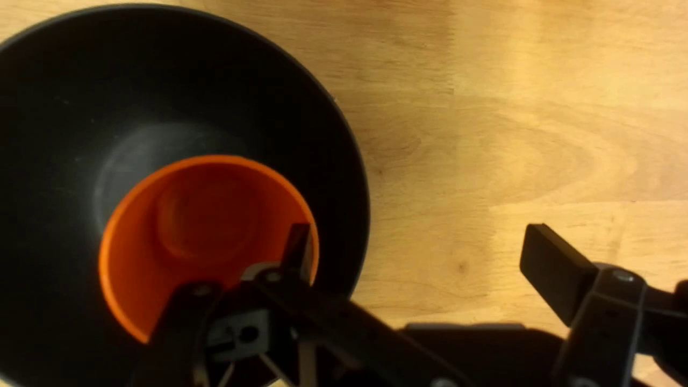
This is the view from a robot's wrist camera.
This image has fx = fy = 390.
**Question:** checking depth order, the surface at 237,333 or the bowl seen at 328,156 nearer the camera?
**Answer:** The surface at 237,333.

**Question:** Give me the direct distance from the surface at 658,50 to the surface at 635,49.
**Answer:** ~0.024 meters.

**Question:** How far away does the cup seen at 209,210 sit from the point where this was shot?
**Answer:** ~0.226 meters.

